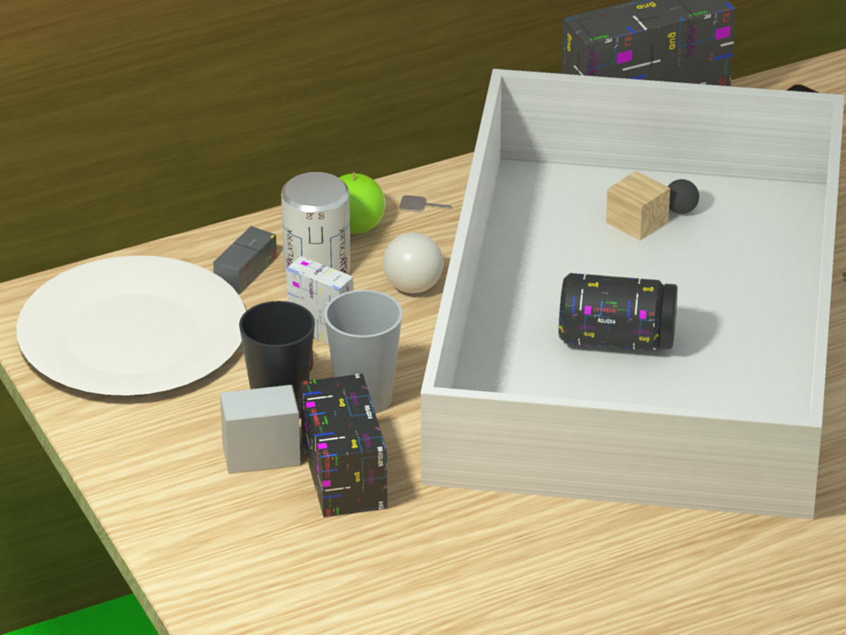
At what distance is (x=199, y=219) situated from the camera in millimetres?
4154

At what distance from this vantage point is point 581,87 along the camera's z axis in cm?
379.1

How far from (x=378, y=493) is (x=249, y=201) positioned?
0.893 m

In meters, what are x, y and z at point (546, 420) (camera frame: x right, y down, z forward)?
(0.123, 0.103, 3.332)

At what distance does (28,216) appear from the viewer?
4034mm

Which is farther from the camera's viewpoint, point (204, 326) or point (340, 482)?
point (204, 326)

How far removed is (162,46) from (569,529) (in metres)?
0.948

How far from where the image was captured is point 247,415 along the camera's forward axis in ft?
11.095

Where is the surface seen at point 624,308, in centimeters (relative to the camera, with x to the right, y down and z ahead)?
(21.4, -0.9, 353.2)

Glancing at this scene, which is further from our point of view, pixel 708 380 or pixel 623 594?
pixel 708 380

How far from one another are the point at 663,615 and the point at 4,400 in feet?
3.983

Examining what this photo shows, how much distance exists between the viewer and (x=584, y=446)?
131.71 inches

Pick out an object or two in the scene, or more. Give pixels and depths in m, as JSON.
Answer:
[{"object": "can", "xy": [316, 221], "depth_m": 3.614}, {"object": "box", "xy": [246, 258], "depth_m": 3.661}]

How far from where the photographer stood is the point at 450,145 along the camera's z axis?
4.272m

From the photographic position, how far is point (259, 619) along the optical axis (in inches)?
127.73

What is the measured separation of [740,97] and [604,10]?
197 mm

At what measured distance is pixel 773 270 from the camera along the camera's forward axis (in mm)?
3694
